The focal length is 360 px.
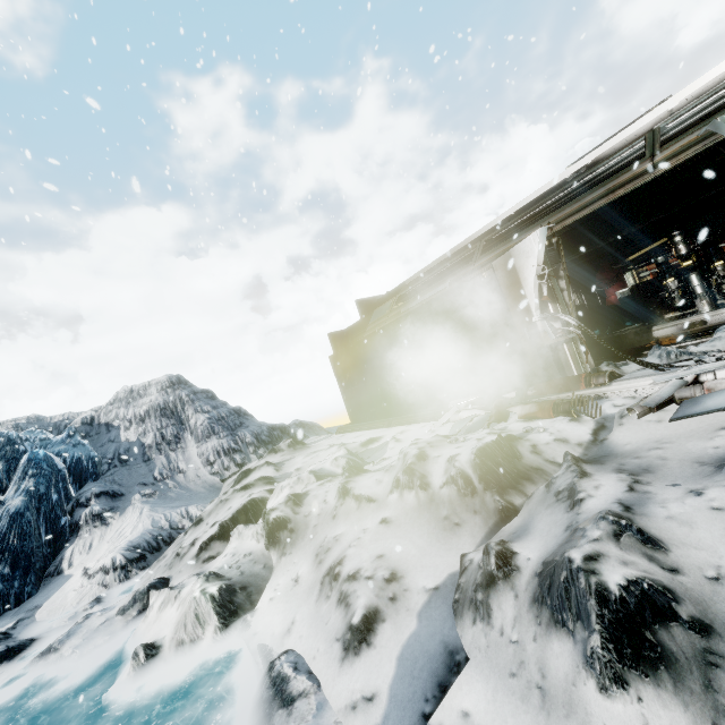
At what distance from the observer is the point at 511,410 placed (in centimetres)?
641

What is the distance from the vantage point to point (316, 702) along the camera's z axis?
2.98 m

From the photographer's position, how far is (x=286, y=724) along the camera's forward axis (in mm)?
2898

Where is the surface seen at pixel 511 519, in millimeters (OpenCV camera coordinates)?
(1576, 1660, 3836)

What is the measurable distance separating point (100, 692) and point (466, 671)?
16.4 feet

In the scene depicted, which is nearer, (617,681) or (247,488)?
(617,681)

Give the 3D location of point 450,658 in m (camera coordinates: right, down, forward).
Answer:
(0.68, 2.31, 2.83)

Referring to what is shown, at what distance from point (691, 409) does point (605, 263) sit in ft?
43.3

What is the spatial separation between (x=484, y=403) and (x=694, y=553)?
5613mm

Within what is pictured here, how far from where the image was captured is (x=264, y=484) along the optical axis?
28.2ft

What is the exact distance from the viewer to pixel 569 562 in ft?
7.55

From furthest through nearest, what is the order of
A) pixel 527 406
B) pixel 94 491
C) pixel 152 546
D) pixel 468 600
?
pixel 94 491 > pixel 152 546 > pixel 527 406 > pixel 468 600

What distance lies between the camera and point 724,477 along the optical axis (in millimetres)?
2566

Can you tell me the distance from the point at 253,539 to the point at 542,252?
6803 mm

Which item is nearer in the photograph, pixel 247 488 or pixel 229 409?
pixel 247 488

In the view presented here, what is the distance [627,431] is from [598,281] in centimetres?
1320

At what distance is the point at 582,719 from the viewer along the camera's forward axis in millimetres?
2051

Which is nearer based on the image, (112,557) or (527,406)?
(527,406)

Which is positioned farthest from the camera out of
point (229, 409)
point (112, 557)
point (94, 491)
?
point (229, 409)

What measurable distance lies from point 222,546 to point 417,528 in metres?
4.45

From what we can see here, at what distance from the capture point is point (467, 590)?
3.15 meters

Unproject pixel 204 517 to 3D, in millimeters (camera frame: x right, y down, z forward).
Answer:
(-3658, 3579, 8391)

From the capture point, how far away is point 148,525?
381 inches
